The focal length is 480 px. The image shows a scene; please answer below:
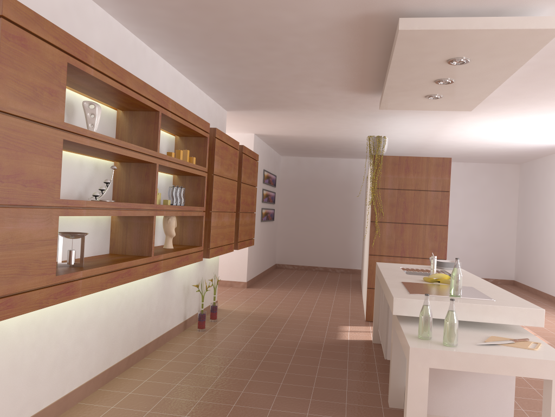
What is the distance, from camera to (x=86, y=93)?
272cm

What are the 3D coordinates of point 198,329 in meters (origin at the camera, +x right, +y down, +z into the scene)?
(-0.81, 1.24, 4.91)

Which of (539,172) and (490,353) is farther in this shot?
(539,172)

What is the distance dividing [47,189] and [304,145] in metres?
7.01

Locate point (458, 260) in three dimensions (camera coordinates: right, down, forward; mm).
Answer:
(1111, 322, 2956)

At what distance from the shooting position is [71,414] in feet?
9.36

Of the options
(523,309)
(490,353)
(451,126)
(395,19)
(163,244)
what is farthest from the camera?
(451,126)

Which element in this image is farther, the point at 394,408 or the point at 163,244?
the point at 163,244

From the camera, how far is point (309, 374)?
377 cm

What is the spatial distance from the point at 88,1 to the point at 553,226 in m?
7.97

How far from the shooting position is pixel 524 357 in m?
2.24

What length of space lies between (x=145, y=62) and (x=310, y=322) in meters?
3.38

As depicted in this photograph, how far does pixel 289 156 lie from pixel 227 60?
265 inches

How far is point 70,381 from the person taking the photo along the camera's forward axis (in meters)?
2.93

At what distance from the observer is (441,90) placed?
13.4ft

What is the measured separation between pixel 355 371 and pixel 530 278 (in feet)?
21.6

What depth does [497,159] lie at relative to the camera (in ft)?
31.0

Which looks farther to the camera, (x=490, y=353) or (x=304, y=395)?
(x=304, y=395)

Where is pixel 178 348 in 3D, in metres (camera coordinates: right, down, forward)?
(-0.88, 1.24, 4.29)

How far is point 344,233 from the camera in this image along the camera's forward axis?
1050 centimetres

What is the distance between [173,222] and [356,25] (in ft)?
6.46

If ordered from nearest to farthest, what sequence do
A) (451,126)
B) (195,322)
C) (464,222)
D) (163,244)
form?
(163,244), (195,322), (451,126), (464,222)

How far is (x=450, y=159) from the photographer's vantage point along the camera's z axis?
565 centimetres
